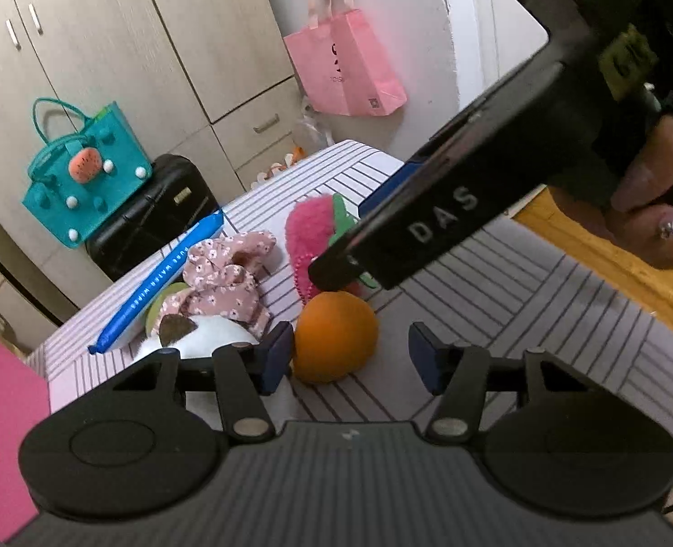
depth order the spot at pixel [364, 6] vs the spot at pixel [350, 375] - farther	spot at pixel [364, 6]
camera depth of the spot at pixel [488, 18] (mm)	503
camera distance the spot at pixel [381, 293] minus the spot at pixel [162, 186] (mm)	-506
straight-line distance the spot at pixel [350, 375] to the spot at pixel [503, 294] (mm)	98
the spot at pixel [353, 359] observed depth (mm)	155
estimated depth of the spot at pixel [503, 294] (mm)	178
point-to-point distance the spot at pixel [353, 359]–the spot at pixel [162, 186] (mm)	738
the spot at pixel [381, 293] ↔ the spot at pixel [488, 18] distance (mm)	681
